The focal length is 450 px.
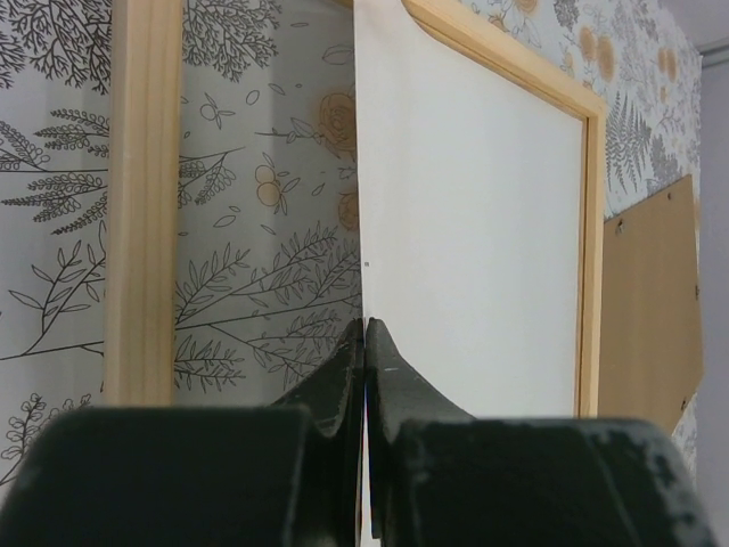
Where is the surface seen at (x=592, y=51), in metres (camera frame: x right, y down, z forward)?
(0.194, -0.195, 0.387)

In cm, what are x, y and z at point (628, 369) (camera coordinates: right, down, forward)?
(26.0, 9.6, 44.8)

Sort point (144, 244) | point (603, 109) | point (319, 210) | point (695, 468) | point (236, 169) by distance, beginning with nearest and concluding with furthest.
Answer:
point (144, 244)
point (236, 169)
point (319, 210)
point (603, 109)
point (695, 468)

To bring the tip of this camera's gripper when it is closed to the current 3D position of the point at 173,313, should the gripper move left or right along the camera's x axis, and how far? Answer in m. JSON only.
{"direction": "left", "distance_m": 0.061}

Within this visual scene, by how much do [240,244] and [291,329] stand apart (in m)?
0.041

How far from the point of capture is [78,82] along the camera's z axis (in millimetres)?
135

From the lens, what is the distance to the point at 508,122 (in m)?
0.282

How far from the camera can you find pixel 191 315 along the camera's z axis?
0.159 meters

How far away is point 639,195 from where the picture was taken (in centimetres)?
47.2

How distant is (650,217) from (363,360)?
1.642 feet

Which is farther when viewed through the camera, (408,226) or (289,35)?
(408,226)

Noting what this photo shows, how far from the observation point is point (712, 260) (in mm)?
676

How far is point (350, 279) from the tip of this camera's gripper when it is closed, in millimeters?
61

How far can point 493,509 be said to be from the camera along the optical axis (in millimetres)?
30

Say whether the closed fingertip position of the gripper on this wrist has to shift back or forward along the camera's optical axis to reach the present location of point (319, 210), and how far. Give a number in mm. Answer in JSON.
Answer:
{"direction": "forward", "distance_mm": 46}

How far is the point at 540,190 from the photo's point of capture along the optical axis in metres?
0.311

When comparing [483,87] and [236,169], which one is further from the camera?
[483,87]

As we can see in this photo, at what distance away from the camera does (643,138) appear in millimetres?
476

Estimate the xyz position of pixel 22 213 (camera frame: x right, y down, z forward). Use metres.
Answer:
(-0.100, -0.017, 0.126)

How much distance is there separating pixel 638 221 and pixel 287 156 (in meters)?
0.422

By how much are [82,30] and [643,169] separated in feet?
1.685

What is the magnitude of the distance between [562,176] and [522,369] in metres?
0.146

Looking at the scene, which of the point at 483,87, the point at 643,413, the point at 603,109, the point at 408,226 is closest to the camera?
the point at 408,226

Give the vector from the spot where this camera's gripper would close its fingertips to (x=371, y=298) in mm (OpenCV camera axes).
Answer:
(2, -9, 56)

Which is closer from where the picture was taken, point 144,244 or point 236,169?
point 144,244

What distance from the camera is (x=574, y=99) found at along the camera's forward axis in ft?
1.044

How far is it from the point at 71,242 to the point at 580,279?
33.8 cm
